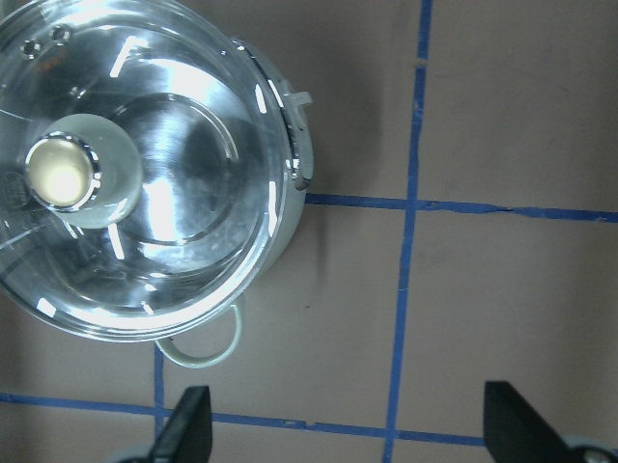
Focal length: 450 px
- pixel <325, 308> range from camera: 447 millimetres
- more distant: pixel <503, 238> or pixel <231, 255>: pixel <503, 238>
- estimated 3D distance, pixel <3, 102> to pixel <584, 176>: 486 millimetres
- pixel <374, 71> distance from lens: 412 millimetres
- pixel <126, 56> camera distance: 339 millimetres
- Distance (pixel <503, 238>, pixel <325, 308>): 184 millimetres
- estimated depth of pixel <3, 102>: 321 millimetres
